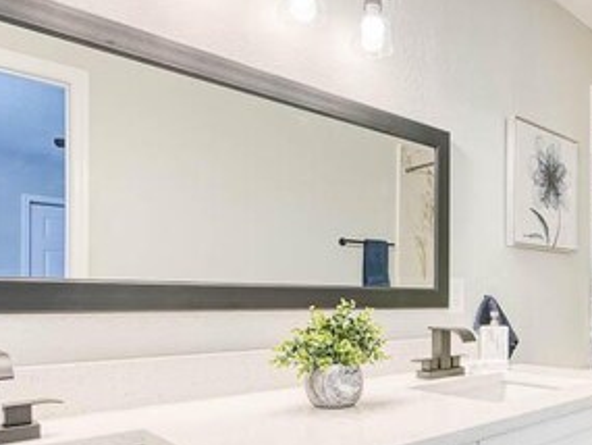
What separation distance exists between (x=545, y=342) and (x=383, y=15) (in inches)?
55.5

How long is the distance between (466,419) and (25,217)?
952 millimetres

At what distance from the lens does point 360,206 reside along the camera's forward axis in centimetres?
176

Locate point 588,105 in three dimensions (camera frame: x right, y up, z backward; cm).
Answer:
(138, 56, -251)

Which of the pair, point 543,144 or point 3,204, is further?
point 543,144

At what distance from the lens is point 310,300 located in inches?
63.1

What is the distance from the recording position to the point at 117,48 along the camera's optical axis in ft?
4.64

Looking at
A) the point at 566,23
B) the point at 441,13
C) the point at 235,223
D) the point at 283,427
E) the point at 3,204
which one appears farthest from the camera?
the point at 566,23

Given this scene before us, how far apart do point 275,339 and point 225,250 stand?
0.87 feet

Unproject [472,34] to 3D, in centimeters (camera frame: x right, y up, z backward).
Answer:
(66, 69, -211)

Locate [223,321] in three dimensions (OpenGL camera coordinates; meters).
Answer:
(-0.17, -0.25, -1.47)

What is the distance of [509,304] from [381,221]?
2.34 ft

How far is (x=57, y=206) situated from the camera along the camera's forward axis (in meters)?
1.31

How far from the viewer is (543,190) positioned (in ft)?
7.27

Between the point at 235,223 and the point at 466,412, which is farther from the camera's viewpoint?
the point at 235,223

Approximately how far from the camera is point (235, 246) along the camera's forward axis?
1515mm

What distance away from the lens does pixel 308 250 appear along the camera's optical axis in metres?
1.63

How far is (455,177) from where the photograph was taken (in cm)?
199

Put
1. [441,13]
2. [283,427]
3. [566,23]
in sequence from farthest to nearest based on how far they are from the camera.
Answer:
[566,23] > [441,13] > [283,427]

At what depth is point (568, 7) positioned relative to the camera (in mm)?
2465

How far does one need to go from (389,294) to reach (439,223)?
33 cm

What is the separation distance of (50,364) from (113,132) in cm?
51

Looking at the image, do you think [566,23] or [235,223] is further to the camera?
[566,23]
